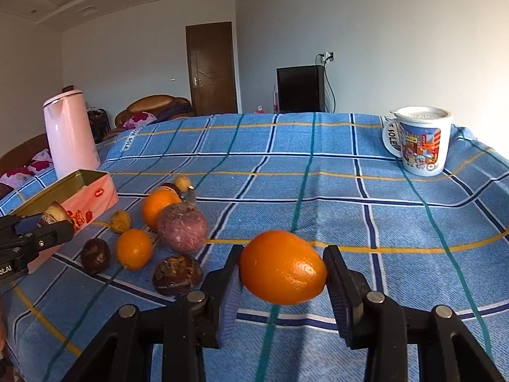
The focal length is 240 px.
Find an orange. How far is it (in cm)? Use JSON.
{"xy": [281, 270], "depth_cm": 9.3}
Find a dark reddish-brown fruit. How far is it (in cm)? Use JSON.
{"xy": [179, 275], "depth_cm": 15.6}
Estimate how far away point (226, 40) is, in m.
3.744
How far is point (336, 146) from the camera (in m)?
0.412
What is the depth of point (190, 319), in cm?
6.2
